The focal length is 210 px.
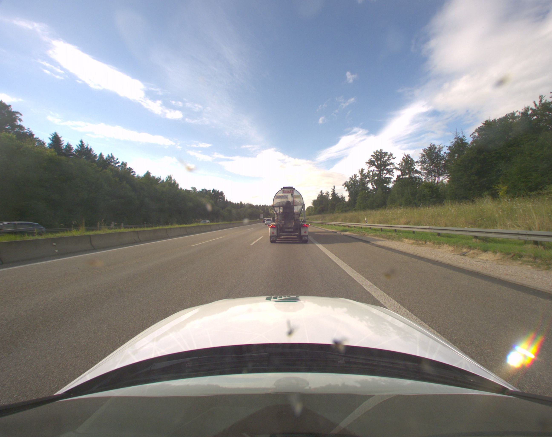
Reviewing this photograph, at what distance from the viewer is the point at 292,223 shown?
12734mm

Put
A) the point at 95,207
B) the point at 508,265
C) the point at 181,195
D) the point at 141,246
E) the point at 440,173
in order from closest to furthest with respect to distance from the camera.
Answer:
the point at 508,265 < the point at 141,246 < the point at 95,207 < the point at 181,195 < the point at 440,173

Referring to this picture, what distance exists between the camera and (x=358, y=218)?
28.3 meters

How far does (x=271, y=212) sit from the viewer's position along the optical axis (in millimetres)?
13079

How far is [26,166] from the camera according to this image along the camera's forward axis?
24.7 meters

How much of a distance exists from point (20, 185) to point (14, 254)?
94.7 ft

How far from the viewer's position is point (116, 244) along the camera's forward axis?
12551mm

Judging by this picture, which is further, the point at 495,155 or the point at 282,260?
the point at 495,155

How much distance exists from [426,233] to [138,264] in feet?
48.8

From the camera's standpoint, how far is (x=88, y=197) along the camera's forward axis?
33.2 m

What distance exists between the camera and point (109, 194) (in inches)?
1471

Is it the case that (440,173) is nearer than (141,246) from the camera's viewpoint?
No

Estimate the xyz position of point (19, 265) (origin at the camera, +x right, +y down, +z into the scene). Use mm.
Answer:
(-9102, 1674, 7223)

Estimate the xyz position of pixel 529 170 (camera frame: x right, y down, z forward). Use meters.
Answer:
(33.87, -6.24, 27.99)

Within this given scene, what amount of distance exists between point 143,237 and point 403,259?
16.4 metres

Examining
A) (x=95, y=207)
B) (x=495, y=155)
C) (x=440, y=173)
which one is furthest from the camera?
(x=440, y=173)

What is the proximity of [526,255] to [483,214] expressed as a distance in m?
8.36

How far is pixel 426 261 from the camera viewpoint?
7.17 metres

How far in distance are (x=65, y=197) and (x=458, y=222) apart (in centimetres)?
4614

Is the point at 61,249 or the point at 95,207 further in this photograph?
the point at 95,207

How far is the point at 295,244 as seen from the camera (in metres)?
12.0

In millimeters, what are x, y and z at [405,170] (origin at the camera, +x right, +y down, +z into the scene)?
(45341, -16768, 74673)

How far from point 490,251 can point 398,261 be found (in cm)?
350
